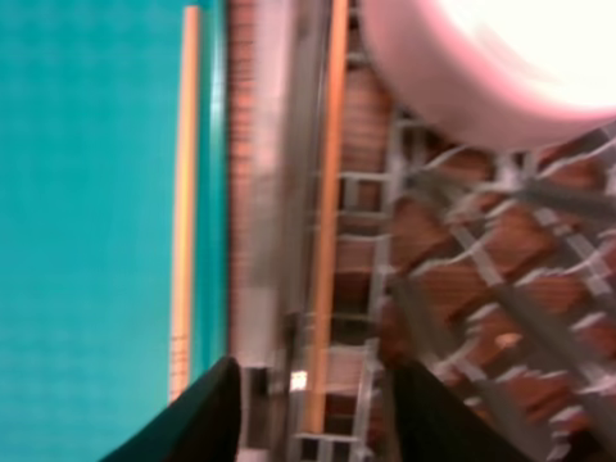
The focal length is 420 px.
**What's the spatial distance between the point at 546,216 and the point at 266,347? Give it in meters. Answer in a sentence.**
The real-world distance between the point at 546,216 and the point at 266,347 is approximately 0.151 m.

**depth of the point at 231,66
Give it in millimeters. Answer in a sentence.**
The point at 231,66 is at a depth of 203 mm.

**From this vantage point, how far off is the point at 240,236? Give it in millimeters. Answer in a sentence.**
Looking through the camera, the point at 240,236 is about 220 mm away.

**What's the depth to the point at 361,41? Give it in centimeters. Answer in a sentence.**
The estimated depth of the point at 361,41 from the camera is 18.6 cm.

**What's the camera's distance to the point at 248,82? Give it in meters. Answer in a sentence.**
From the viewpoint of this photo, the point at 248,82 is 0.205 m away.

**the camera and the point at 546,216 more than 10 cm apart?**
Yes.

